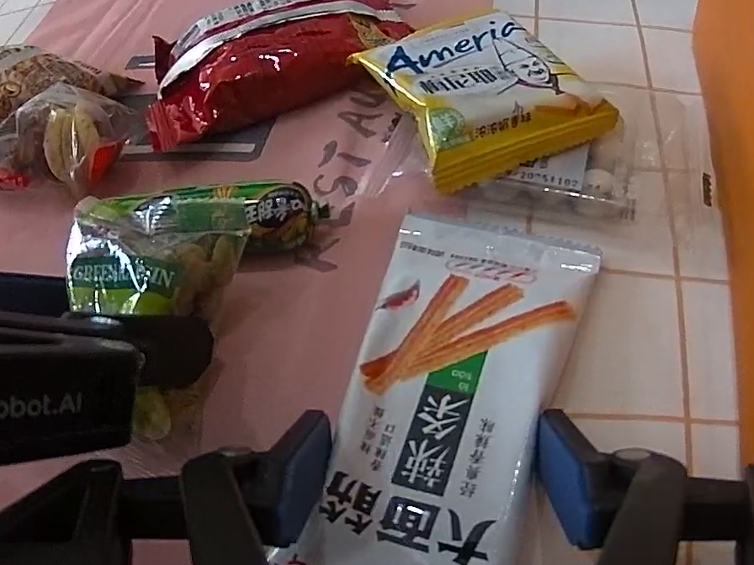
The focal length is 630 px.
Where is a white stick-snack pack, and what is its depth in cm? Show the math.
Pixel: (469, 334)
Edge pixels: (344, 400), (531, 453)
Size in the image = sqrt((531 - 344)^2 + (453 - 400)^2) = 194 px
True size: about 4.5 cm
Distance from the camera = focal length * true size / size in the image = 630 * 4.5 / 194 = 14.6 cm
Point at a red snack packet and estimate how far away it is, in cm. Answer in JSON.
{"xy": [255, 60], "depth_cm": 23.4}
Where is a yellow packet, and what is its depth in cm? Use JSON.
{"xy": [493, 102], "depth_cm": 19.2}
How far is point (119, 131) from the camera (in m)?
0.22
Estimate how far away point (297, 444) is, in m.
0.12
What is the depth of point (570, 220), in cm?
20.6
